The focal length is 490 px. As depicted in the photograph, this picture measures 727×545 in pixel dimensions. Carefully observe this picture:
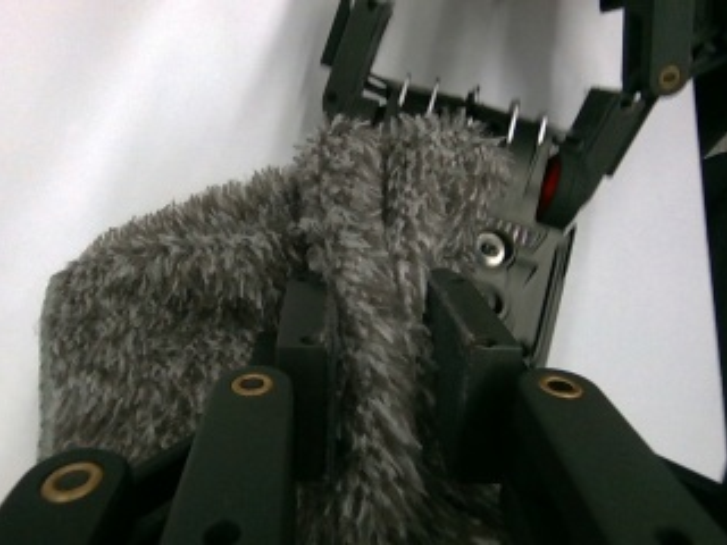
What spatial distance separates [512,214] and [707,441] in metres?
0.104

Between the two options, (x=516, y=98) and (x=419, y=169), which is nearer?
(x=419, y=169)

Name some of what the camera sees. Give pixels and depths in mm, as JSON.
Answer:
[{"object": "sock", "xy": [191, 307], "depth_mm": 100}]

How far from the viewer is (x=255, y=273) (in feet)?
0.323

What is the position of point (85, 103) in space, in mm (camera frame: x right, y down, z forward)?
(-98, -60, 167)

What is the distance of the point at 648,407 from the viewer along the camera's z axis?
15.7 centimetres

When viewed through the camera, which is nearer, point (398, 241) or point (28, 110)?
point (398, 241)

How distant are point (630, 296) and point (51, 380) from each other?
0.559 ft

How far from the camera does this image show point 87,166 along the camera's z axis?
0.524 feet

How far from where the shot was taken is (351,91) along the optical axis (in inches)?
5.71

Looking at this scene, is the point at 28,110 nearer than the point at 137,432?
No

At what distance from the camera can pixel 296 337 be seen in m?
0.075

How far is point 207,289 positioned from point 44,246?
0.087m

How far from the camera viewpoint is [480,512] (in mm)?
80

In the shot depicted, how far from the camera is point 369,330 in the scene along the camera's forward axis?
8.3 centimetres

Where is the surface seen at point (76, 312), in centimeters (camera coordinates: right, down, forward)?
(-6.3, 0.9, 10.4)

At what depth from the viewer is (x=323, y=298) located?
0.087 meters

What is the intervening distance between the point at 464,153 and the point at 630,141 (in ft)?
0.228
